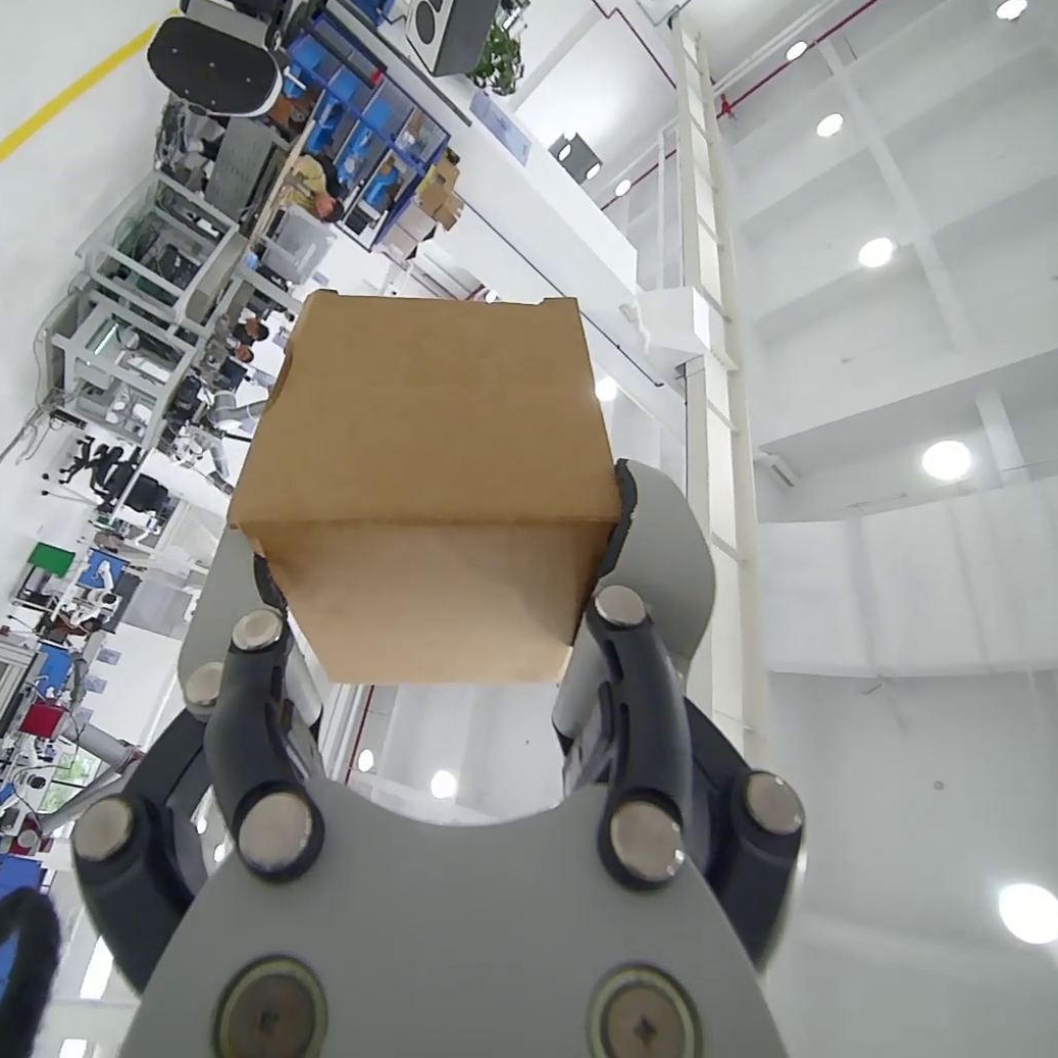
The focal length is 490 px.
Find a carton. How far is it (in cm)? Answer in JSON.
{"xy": [418, 419], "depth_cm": 11.3}
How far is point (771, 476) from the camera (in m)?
4.43
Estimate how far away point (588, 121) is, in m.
6.13
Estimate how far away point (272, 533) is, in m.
0.10
